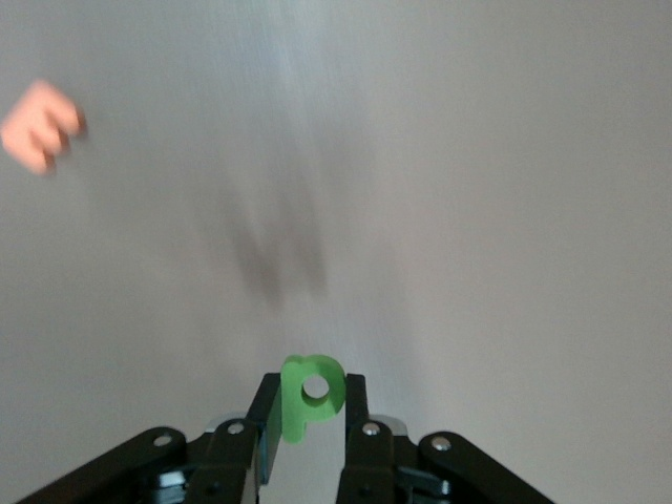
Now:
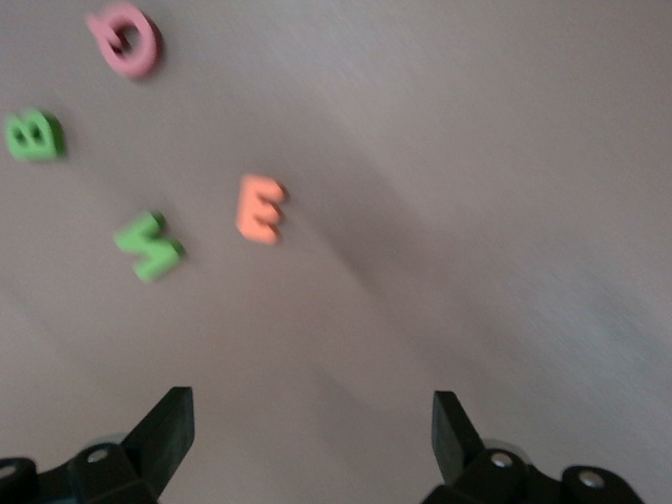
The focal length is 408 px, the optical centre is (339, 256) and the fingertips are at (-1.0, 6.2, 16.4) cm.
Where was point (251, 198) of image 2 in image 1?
[36, 111]
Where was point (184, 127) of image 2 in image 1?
out of view
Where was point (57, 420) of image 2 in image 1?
out of view
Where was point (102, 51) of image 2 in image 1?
out of view
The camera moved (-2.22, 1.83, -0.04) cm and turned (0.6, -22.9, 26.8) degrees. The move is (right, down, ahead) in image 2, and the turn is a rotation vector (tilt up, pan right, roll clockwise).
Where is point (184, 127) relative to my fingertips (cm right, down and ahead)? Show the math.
In image 1: out of view, so can't triangulate
Estimated depth ≈ 22.2 cm
Right of the camera = (x - centre x) * depth / focal length = (184 - 339) * 22.2 / 408 = -8.4 cm
Down from the camera = (y - centre y) * depth / focal length = (127 - 256) * 22.2 / 408 = -7.0 cm
From the fingertips = (right, down, depth) - fingertips = (-8.4, -7.0, 22.2) - (-1.0, 6.2, 16.4) = (-7.4, -13.2, 5.8) cm
Would closing now pinch that exact spot? no
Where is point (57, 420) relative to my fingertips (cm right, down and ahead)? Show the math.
In image 1: out of view, so can't triangulate
Estimated depth ≈ 28.9 cm
Right of the camera ≈ -20.2 cm
Down from the camera ≈ 11.8 cm
From the fingertips = (right, down, depth) - fingertips = (-20.2, 11.8, 28.9) - (-1.0, 6.2, 16.4) = (-19.2, 5.6, 12.5) cm
Would closing now pinch that exact spot? no
